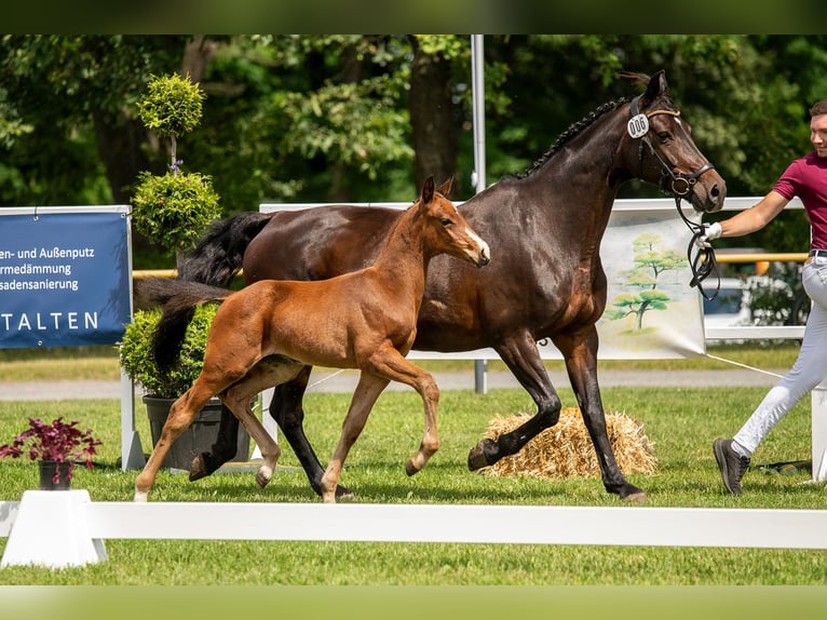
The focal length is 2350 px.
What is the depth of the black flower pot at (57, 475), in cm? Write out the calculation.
Opposite edges: (39, 475), (72, 475)
Real size: about 15.7 cm
Size in the image = 72 - 39 = 33 px
Depth = focal length * real size / size in the image = 2350 * 15.7 / 33 = 1118.0 cm
